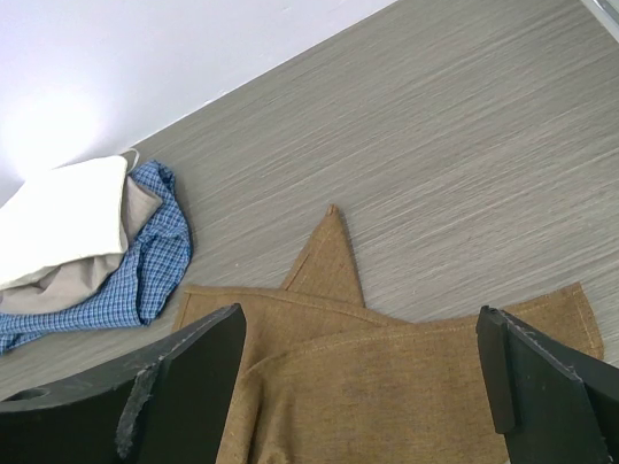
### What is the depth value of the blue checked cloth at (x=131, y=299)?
0.464 metres

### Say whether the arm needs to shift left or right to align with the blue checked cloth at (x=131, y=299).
left

